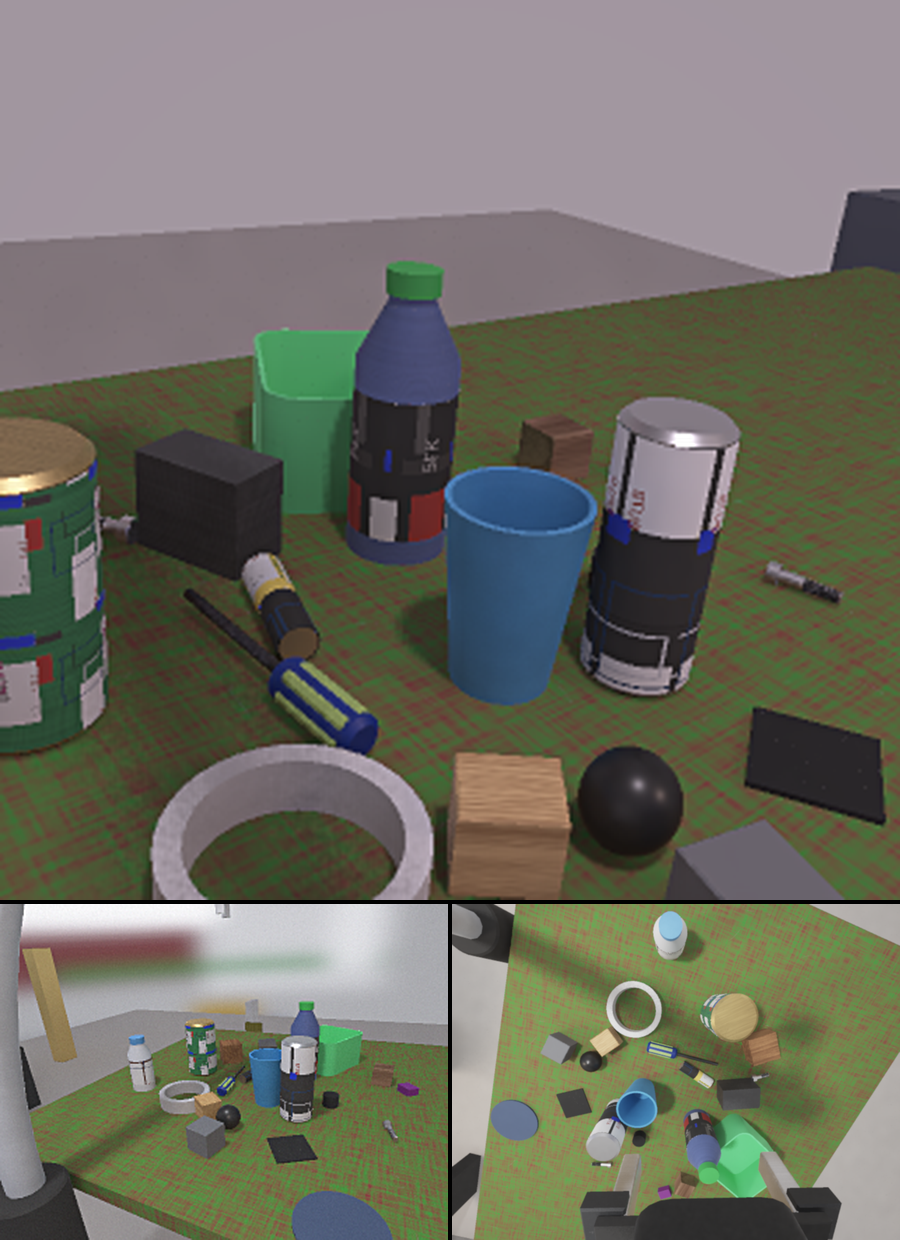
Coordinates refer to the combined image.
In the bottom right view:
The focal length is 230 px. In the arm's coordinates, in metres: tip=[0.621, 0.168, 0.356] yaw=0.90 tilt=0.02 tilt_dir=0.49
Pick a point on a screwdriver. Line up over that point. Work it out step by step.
Screwdriver: at (671, 1052)
Where the gripper would land: (679, 1053)
Gap right in the image ≈ -0.015 m
Gap up in the image ≈ 0.003 m
Image right, in the arm's axes = (cos(yaw), sin(yaw)) = (cos(0.90), sin(0.90)) = (0.622, 0.783)
Image up, in the arm's axes = (-sin(yaw), cos(yaw)) = (-0.783, 0.622)
Move = gap right · image right + gap up · image up = -0.015 · (0.622, 0.783) + 0.003 · (-0.783, 0.622) = (-0.012, -0.010) m
Target = tip + move = (0.621, 0.168) + (-0.012, -0.010) = (0.609, 0.158) m
Distance to move = √((-0.012)² + (-0.010)²) = 0.016 m
Lined up before moving (within 0.02 m)? 0.016 < 0.02, so yes
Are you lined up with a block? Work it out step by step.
Block: at (738, 1094)
Where the gripper would land: (679, 1053)
Gap right in the image ≈ 0.105 m
Gap up in the image ≈ -0.068 m
Image right, in the arm's axes = (cos(yaw), sin(yaw)) = (cos(0.90), sin(0.90)) = (0.622, 0.783)
Image up, in the arm's axes = (-sin(yaw), cos(yaw)) = (-0.783, 0.622)
Move = gap right · image right + gap up · image up = 0.105 · (0.622, 0.783) + (-0.068) · (-0.783, 0.622) = (0.119, 0.040) m
Target = tip + move = (0.621, 0.168) + (0.119, 0.040) = (0.740, 0.208) m
Distance to move = √(0.119² + 0.040²) = 0.126 m
Lined up (within 0.02 m)? 0.126 ≥ 0.02, so no
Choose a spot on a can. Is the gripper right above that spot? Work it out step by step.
Can: at (730, 1015)
Where the gripper would land: (679, 1053)
Gap right in the image ≈ 0.066 m
Gap up in the image ≈ 0.075 m
Image right, in the arm's axes = (cos(yaw), sin(yaw)) = (cos(0.90), sin(0.90)) = (0.622, 0.783)
Image up, in the arm's axes = (-sin(yaw), cos(yaw)) = (-0.783, 0.622)
Move = gap right · image right + gap up · image up = 0.066 · (0.622, 0.783) + 0.075 · (-0.783, 0.622) = (-0.018, 0.098) m
Target = tip + move = (0.621, 0.168) + (-0.018, 0.098) = (0.603, 0.266) m
Distance to move = √((-0.018)² + 0.098²) = 0.100 m
Lined up (within 0.02 m)? 0.100 ≥ 0.02, so no
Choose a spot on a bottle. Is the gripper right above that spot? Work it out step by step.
Bottle: at (702, 1145)
Where the gripper would land: (679, 1053)
Gap right in the image ≈ 0.032 m
Gap up in the image ≈ -0.129 m
Image right, in the arm's axes = (cos(yaw), sin(yaw)) = (cos(0.90), sin(0.90)) = (0.622, 0.783)
Image up, in the arm's axes = (-sin(yaw), cos(yaw)) = (-0.783, 0.622)
Move = gap right · image right + gap up · image up = 0.032 · (0.622, 0.783) + (-0.129) · (-0.783, 0.622) = (0.121, -0.055) m
Target = tip + move = (0.621, 0.168) + (0.121, -0.055) = (0.742, 0.113) m
Distance to move = √(0.121² + (-0.055)²) = 0.133 m
Lined up (within 0.02 m)? 0.133 ≥ 0.02, so no
